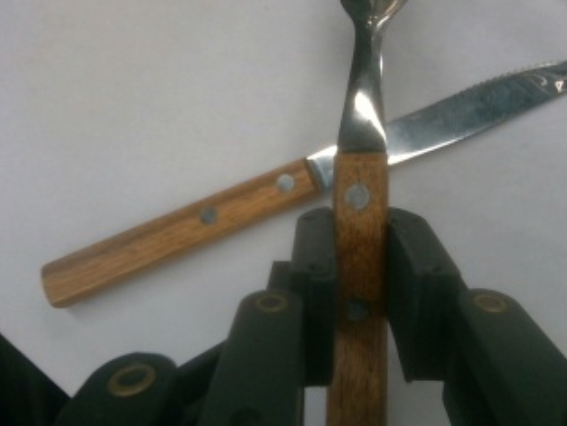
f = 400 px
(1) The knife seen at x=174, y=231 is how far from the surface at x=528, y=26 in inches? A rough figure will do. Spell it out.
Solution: Six inches
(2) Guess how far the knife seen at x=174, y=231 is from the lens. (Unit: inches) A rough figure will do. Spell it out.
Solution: Five inches
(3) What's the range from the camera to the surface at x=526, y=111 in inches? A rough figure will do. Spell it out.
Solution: Five inches
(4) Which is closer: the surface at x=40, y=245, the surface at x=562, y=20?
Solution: The surface at x=562, y=20
